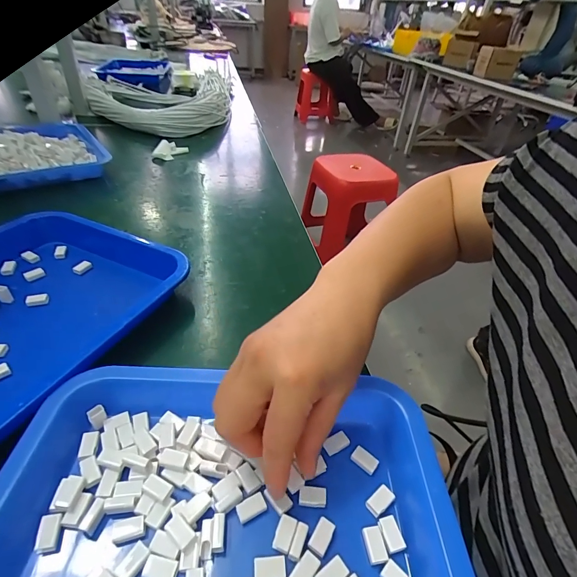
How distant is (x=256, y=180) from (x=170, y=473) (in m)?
0.52

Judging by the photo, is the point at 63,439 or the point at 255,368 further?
the point at 63,439

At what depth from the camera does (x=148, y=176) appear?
620mm

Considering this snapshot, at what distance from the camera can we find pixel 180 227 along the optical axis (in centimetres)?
48.9

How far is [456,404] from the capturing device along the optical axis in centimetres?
131.8

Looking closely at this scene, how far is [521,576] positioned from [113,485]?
226mm

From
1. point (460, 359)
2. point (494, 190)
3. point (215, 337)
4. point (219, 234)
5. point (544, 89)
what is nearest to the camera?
point (494, 190)

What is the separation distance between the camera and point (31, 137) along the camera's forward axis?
607 millimetres

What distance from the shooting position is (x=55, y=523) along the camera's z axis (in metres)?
0.20

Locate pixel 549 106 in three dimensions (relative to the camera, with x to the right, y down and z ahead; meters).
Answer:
(1.231, -0.859, 1.637)

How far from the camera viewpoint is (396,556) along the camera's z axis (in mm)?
204

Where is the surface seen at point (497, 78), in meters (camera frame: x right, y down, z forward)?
(1.266, -1.269, 2.098)

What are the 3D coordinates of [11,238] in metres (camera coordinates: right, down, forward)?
(-0.323, -0.058, 0.404)

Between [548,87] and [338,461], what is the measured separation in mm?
2863

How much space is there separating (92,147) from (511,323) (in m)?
0.72

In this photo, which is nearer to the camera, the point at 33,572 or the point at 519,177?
the point at 33,572

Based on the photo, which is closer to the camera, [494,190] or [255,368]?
[255,368]

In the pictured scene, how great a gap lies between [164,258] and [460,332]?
1269 millimetres

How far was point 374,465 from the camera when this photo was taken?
0.793ft

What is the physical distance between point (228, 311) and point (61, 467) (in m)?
0.18

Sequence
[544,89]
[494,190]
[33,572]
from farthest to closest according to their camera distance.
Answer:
[544,89], [494,190], [33,572]

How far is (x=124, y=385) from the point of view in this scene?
260 mm

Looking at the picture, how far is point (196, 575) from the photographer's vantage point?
0.19m
